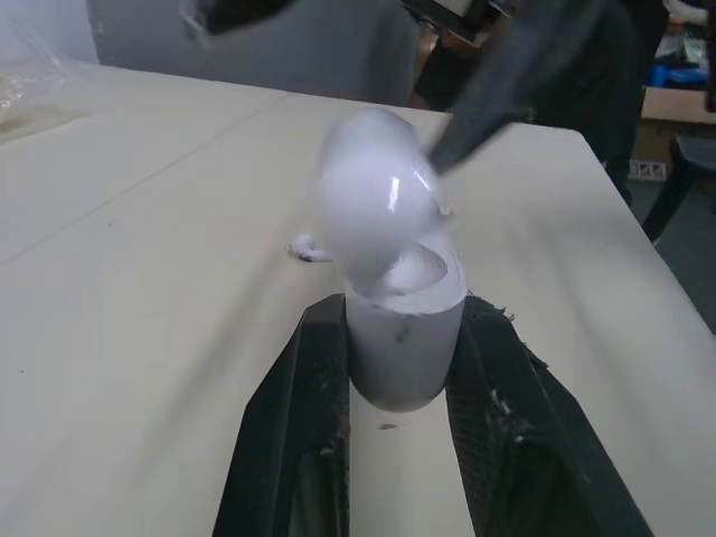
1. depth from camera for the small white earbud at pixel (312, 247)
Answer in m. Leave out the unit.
0.277
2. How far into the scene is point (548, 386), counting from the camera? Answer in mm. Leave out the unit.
65
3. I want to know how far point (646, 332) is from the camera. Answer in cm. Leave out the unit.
23.9
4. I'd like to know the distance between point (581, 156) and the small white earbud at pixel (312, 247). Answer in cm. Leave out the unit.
36.7
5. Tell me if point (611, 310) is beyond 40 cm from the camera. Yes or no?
no
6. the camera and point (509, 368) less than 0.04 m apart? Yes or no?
no
